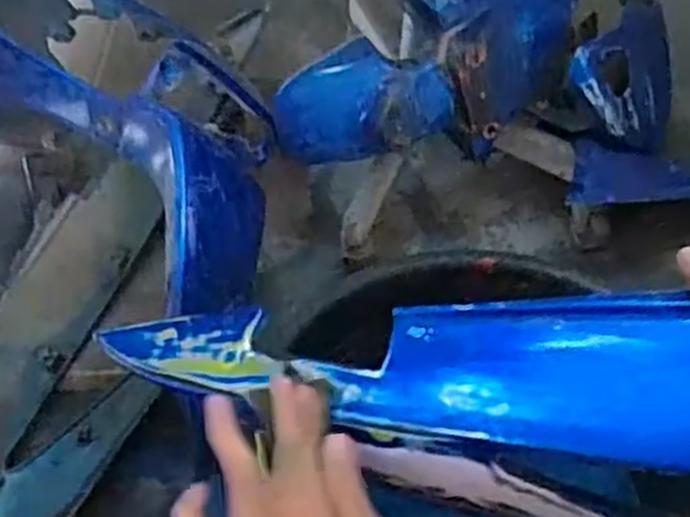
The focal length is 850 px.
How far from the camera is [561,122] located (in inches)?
39.43

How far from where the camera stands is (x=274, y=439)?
486 mm

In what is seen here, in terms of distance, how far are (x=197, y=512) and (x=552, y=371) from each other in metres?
0.21

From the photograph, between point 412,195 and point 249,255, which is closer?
point 249,255

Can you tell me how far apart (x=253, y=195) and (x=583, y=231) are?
16.22 inches

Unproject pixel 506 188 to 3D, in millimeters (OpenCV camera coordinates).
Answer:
(197, -85, 1034)

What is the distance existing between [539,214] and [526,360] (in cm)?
59.8

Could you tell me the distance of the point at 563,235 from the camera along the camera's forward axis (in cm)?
101.4

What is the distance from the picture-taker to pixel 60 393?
2.838 feet

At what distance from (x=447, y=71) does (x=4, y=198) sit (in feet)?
1.72

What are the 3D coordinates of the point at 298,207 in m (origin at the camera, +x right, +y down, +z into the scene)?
(-0.056, -0.062, 1.050)

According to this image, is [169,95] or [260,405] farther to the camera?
[169,95]

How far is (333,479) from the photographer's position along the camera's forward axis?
0.44 m

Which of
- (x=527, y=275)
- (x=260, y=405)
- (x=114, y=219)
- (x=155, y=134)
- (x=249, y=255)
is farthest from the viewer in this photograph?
(x=114, y=219)

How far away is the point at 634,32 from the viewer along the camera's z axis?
1052mm

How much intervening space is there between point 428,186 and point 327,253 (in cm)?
16.1

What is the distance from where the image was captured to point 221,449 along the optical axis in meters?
0.48

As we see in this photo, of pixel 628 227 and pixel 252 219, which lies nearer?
pixel 252 219

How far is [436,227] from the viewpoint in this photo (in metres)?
1.06

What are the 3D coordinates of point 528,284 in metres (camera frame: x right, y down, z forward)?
(0.144, 0.020, 0.659)

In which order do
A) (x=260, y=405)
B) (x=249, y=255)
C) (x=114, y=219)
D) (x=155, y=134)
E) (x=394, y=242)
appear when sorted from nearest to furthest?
(x=260, y=405) → (x=155, y=134) → (x=249, y=255) → (x=114, y=219) → (x=394, y=242)

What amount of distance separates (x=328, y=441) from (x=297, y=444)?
0.058 feet

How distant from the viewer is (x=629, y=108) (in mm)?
966
